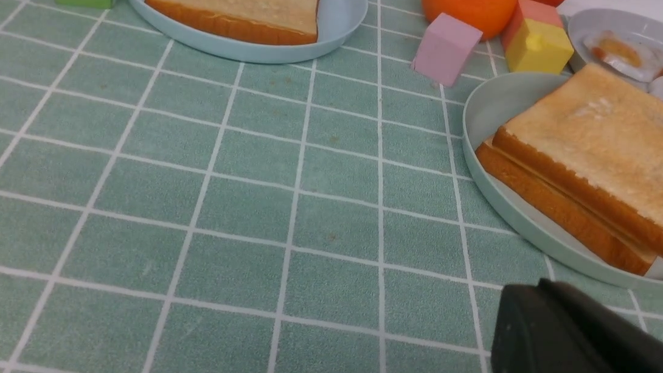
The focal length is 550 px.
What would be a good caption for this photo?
Toasted bread on plates and colorful blocks sit on a green tiled surface.
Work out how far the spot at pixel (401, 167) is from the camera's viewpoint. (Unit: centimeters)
35.7
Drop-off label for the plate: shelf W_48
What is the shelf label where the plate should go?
W_48
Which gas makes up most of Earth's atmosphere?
Nitrogen
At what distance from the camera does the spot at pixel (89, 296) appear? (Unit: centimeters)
23.7
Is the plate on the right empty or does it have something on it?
It has bread on it
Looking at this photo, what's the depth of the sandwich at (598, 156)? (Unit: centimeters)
33.8
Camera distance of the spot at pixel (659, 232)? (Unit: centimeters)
30.0
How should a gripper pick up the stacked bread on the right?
Gently, holding both slices together
